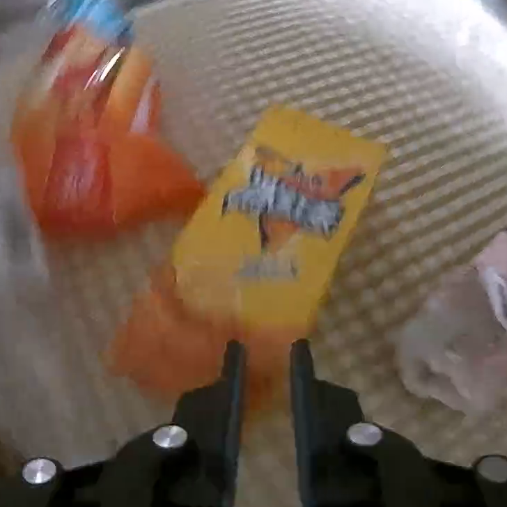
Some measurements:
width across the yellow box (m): 0.053
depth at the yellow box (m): 0.148
